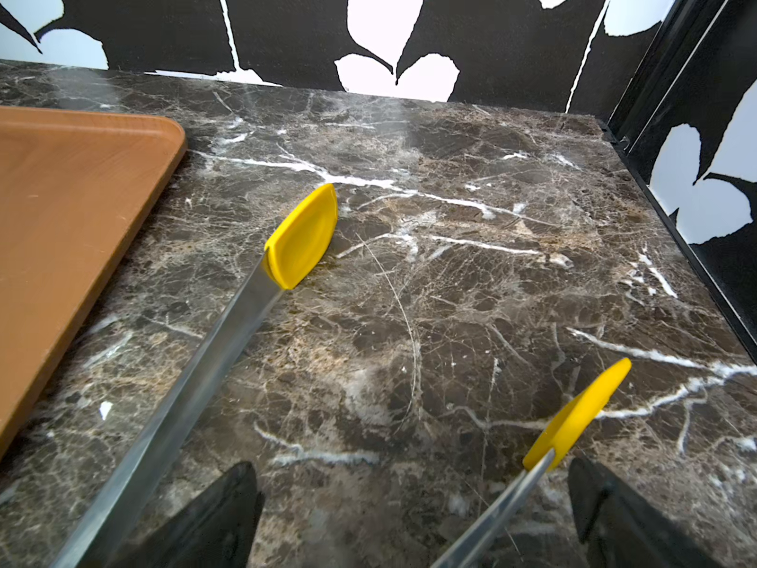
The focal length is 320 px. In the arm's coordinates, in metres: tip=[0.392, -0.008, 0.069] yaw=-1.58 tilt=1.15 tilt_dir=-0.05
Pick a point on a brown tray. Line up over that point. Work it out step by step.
Brown tray: pixel (66, 174)
Spot straight below the gripper: (403, 505)
Error right in the image: about -0.249 m
Error up in the image: about 0.181 m
Image right, in the arm's axes = (cos(yaw), sin(yaw)) = (cos(-1.58), sin(-1.58)) = (-0.009, -1.000)
Image up, in the arm's axes = (-sin(yaw), cos(yaw)) = (1.000, -0.009)
Move = error right * image right + error up * image up = -0.249 * (-0.009, -1.000) + 0.181 * (1.000, -0.009) = (0.183, 0.247) m
Goal = tip + move = (0.392, -0.008) + (0.183, 0.247) = (0.575, 0.239) m
Length of the move = sqrt(0.183^2 + 0.247^2) = 0.307 m
Lined up already (within 0.02 m)? 0.307 >= 0.02, so no
